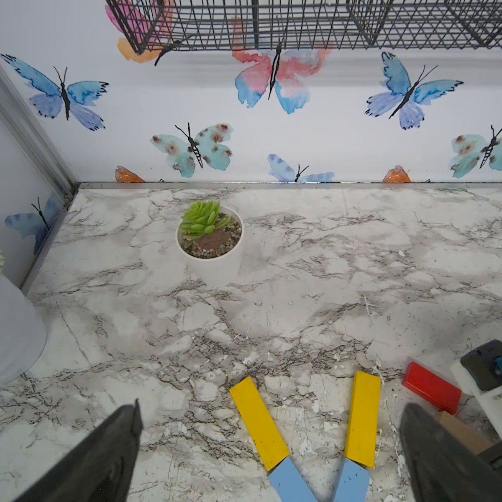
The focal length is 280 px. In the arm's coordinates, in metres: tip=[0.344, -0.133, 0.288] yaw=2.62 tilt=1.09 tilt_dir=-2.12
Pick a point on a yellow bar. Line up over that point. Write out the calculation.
Yellow bar: at (258, 421)
Spot straight below the gripper: (254, 455)
Offset right in the picture ≈ 0.004 m
Offset up in the picture ≈ 0.030 m
Picture right, in the arm's axes = (cos(yaw), sin(yaw)) = (cos(2.62), sin(2.62)) = (-0.867, 0.498)
Picture up, in the arm's axes = (-sin(yaw), cos(yaw)) = (-0.498, -0.867)
Move = offset right * picture right + offset up * picture up = 0.004 * (-0.867, 0.498) + 0.030 * (-0.498, -0.867) = (-0.018, -0.024) m
Goal = tip + move = (0.344, -0.133) + (-0.018, -0.024) = (0.326, -0.157) m
Length of the move = sqrt((-0.018)^2 + (-0.024)^2) = 0.030 m
Lined up before moving (within 0.02 m)? 0.030 >= 0.02, so no
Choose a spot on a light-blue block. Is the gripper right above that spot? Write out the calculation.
Light-blue block: at (283, 485)
Spot straight below the gripper: (254, 455)
Offset right in the picture ≈ 0.030 m
Offset up in the picture ≈ -0.026 m
Picture right, in the arm's axes = (cos(yaw), sin(yaw)) = (cos(2.62), sin(2.62)) = (-0.867, 0.498)
Picture up, in the arm's axes = (-sin(yaw), cos(yaw)) = (-0.498, -0.867)
Move = offset right * picture right + offset up * picture up = 0.030 * (-0.867, 0.498) + (-0.026) * (-0.498, -0.867) = (-0.013, 0.037) m
Goal = tip + move = (0.344, -0.133) + (-0.013, 0.037) = (0.331, -0.096) m
Length of the move = sqrt((-0.013)^2 + 0.037^2) = 0.039 m
Lined up (within 0.02 m)? 0.039 >= 0.02, so no
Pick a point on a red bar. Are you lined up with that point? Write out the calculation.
Red bar: at (428, 385)
Spot straight below the gripper: (254, 455)
Offset right in the picture ≈ 0.212 m
Offset up in the picture ≈ 0.064 m
Picture right, in the arm's axes = (cos(yaw), sin(yaw)) = (cos(2.62), sin(2.62)) = (-0.867, 0.498)
Picture up, in the arm's axes = (-sin(yaw), cos(yaw)) = (-0.498, -0.867)
Move = offset right * picture right + offset up * picture up = 0.212 * (-0.867, 0.498) + 0.064 * (-0.498, -0.867) = (-0.216, 0.050) m
Goal = tip + move = (0.344, -0.133) + (-0.216, 0.050) = (0.128, -0.083) m
Length of the move = sqrt((-0.216)^2 + 0.050^2) = 0.222 m
Lined up (within 0.02 m)? 0.222 >= 0.02, so no
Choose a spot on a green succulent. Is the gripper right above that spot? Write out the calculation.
Green succulent: at (202, 220)
Spot straight below the gripper: (254, 455)
Offset right in the picture ≈ -0.071 m
Offset up in the picture ≈ 0.229 m
Picture right, in the arm's axes = (cos(yaw), sin(yaw)) = (cos(2.62), sin(2.62)) = (-0.867, 0.498)
Picture up, in the arm's axes = (-sin(yaw), cos(yaw)) = (-0.498, -0.867)
Move = offset right * picture right + offset up * picture up = -0.071 * (-0.867, 0.498) + 0.229 * (-0.498, -0.867) = (-0.052, -0.234) m
Goal = tip + move = (0.344, -0.133) + (-0.052, -0.234) = (0.292, -0.367) m
Length of the move = sqrt((-0.052)^2 + (-0.234)^2) = 0.240 m
Lined up (within 0.02 m)? 0.240 >= 0.02, so no
